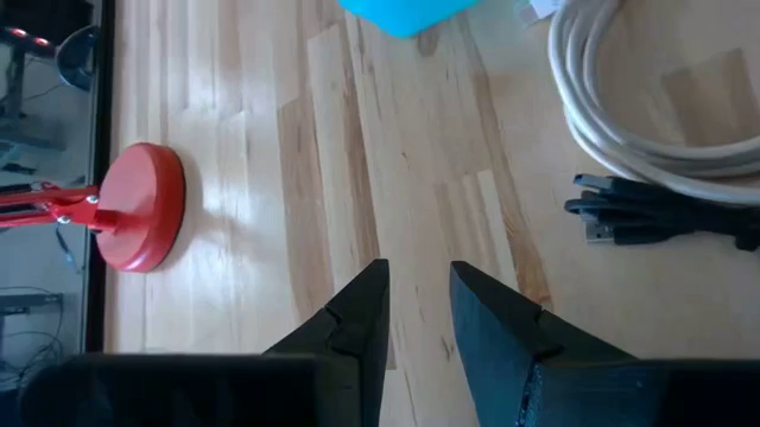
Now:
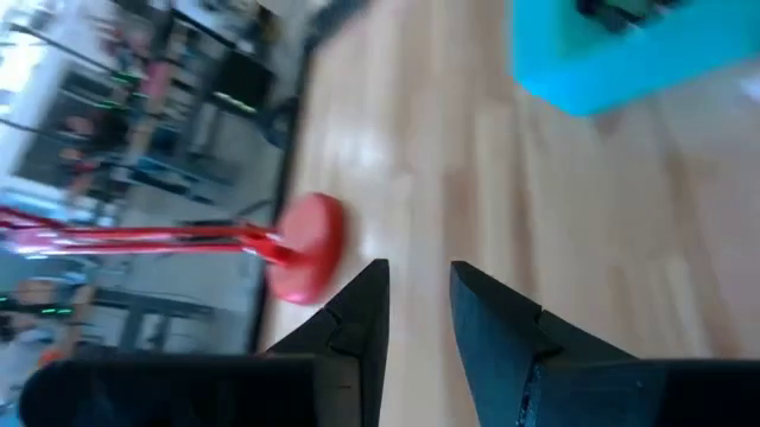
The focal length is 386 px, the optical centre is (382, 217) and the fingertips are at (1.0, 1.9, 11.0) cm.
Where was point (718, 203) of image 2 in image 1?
[516, 120]
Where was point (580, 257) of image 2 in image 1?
[410, 185]
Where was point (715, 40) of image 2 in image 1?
out of view
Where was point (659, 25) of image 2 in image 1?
out of view
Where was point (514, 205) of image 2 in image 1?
[350, 138]
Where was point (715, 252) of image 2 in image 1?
[515, 164]
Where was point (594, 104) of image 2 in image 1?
[414, 25]
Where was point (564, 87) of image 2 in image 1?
[387, 8]
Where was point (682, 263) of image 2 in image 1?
[490, 174]
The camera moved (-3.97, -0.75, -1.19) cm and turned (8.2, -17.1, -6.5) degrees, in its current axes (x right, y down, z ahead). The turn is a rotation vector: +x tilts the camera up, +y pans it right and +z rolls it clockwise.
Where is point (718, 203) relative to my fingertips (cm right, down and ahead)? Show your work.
Same point in image 1: (516, 120)
Lens distortion: too large to triangulate
Depth ≈ 22.4 cm
Right of the camera ≈ 19.9 cm
Down from the camera ≈ -0.8 cm
From the fingertips = (right, down, depth) - fingertips = (19.9, -0.8, 22.4) - (1.0, 1.9, 11.0) = (18.9, -2.7, 11.4) cm
Would closing now pinch that exact spot? no
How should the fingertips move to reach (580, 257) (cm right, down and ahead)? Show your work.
Same point in image 1: (410, 185)
Lens distortion: small
Corrected for the turn = (410, 185) rotated by (-8.2, 17.1, 6.5) degrees = (532, 251)
Shift in x = 532 - 580 = -48 px
Pixels from centre = 532 - 382 = 150 px
Depth = (focal length * move right - pixels from centre * move ahead) / shift = (386 * (-3.97) - 150 * (-1.19)) / (-48) = (-1532.42 - (-178.5)) / (-48) = -1353.92 / (-48) = 28.2 cm
Right of the camera = (x - centre x) * depth / focal length = (580 - 382) * 28.2 / 386 = 14.5 cm
Down from the camera = (y - centre y) * depth / focal length = (257 - 217) * 28.2 / 386 = 2.9 cm
From the fingertips = (right, down, depth) - fingertips = (14.5, 2.9, 28.2) - (1.0, 1.9, 11.0) = (13.5, 1.0, 17.2) cm
Would closing now pinch that exact spot? no
